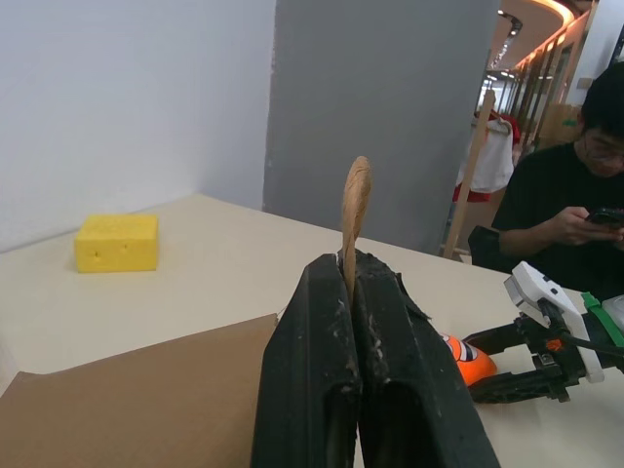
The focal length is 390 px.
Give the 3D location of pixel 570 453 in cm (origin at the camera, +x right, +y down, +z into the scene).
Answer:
(21.4, 18.1, 31.5)

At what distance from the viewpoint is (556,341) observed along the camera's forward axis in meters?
0.315

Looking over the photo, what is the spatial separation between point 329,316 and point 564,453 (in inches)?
14.30

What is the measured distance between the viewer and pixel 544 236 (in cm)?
88.5

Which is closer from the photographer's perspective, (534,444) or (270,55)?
(534,444)

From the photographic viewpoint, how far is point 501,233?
100.8cm

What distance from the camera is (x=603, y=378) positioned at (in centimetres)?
30.7

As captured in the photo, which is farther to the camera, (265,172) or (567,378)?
(265,172)

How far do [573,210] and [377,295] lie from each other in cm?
97.5

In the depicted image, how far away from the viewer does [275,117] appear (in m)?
1.001

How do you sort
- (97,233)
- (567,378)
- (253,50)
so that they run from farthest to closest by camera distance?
(253,50), (97,233), (567,378)

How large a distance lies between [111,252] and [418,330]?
20.50 inches

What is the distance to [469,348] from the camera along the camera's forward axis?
1.190 feet

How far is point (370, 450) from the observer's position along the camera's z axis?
62mm

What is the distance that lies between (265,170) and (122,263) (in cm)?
59.6

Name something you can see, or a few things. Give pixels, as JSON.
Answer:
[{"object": "tan twine loop handle", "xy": [353, 207]}]

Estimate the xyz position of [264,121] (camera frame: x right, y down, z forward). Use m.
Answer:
(-0.123, -0.299, 1.003)

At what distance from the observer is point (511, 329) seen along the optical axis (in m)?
0.368
